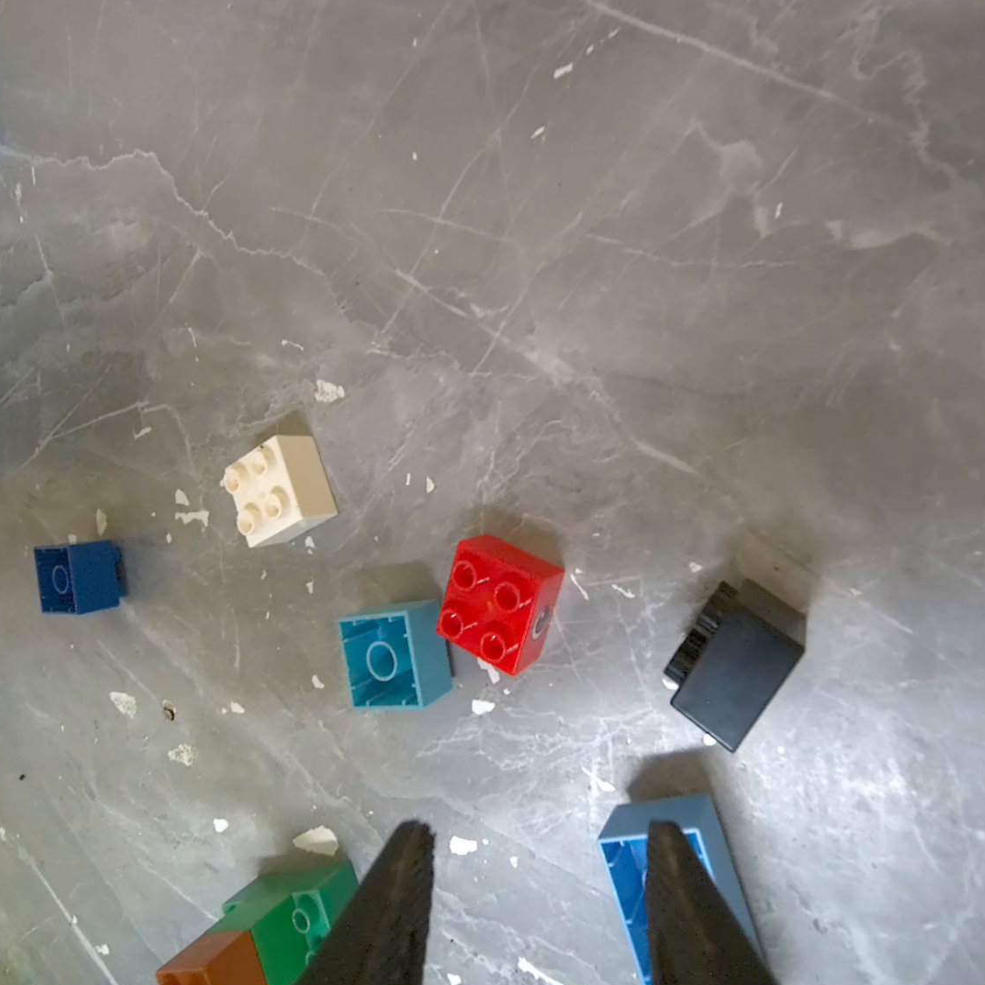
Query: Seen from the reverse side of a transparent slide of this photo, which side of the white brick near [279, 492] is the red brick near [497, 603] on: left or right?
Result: Left
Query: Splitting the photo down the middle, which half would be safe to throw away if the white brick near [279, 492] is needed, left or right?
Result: Right
